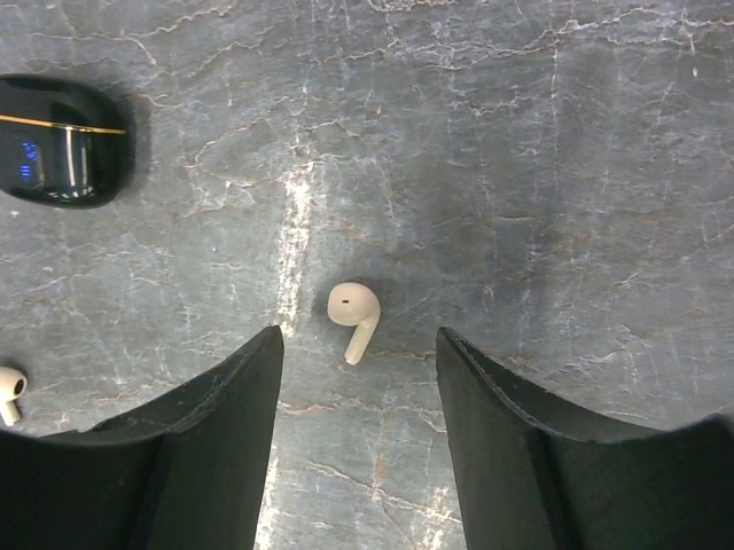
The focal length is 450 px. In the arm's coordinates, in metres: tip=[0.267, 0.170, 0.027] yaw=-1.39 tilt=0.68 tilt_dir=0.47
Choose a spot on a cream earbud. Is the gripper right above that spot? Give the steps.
Cream earbud: pixel (352, 303)
Going straight down, the gripper lands at: (365, 329)
Offset right in the picture ≈ -0.003 m
Offset up in the picture ≈ 0.011 m
Picture right, in the arm's axes = (cos(yaw), sin(yaw)) = (cos(-1.39), sin(-1.39)) = (0.180, -0.984)
Picture up, in the arm's axes = (-sin(yaw), cos(yaw)) = (0.984, 0.180)
Move = offset right × picture right + offset up × picture up = -0.003 × (0.180, -0.984) + 0.011 × (0.984, 0.180) = (0.010, 0.005) m
New position = tip + move = (0.267, 0.170) + (0.010, 0.005) = (0.277, 0.175) m
Distance to move = √(0.010² + 0.005²) = 0.011 m
Lined up (within 0.02 m)? 0.011 < 0.02, so yes
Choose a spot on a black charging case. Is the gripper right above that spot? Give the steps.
Black charging case: pixel (64, 134)
Going straight down, the gripper lands at: (365, 329)
Offset right in the picture ≈ -0.098 m
Offset up in the picture ≈ 0.068 m
Picture right, in the arm's axes = (cos(yaw), sin(yaw)) = (cos(-1.39), sin(-1.39)) = (0.180, -0.984)
Picture up, in the arm's axes = (-sin(yaw), cos(yaw)) = (0.984, 0.180)
Move = offset right × picture right + offset up × picture up = -0.098 × (0.180, -0.984) + 0.068 × (0.984, 0.180) = (0.049, 0.109) m
New position = tip + move = (0.267, 0.170) + (0.049, 0.109) = (0.316, 0.279) m
Distance to move = √(0.049² + 0.109²) = 0.120 m
Lined up (within 0.02 m)? 0.120 ≥ 0.02, so no
